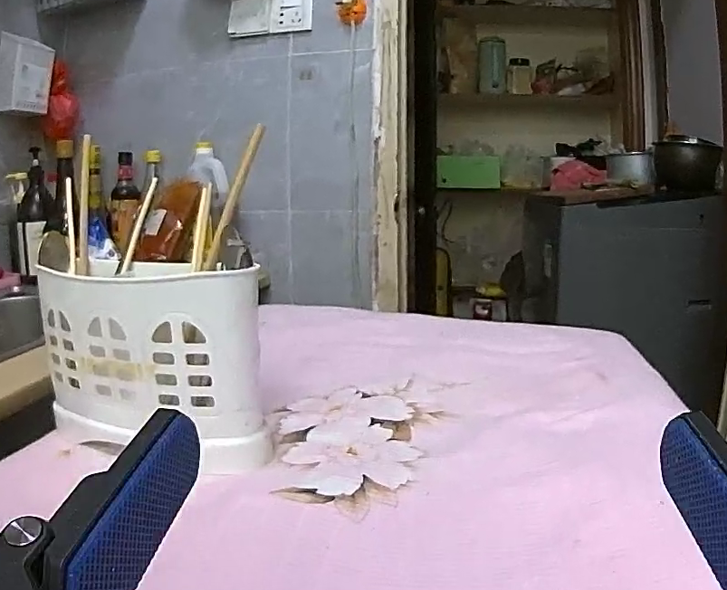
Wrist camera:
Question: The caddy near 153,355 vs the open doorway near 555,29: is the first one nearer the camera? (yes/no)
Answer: Yes

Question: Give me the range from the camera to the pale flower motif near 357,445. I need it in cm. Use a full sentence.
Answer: The distance from the camera to the pale flower motif near 357,445 is 37.1 centimetres.

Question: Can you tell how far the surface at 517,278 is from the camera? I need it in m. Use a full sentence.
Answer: From where the picture was taken, the surface at 517,278 is about 1.879 metres away.

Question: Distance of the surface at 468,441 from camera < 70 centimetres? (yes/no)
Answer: Yes

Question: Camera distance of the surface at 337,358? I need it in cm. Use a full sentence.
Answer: From the viewpoint of this photo, the surface at 337,358 is 55.0 centimetres away.

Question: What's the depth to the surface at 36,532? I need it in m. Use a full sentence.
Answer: From the lens, the surface at 36,532 is about 0.071 metres away.

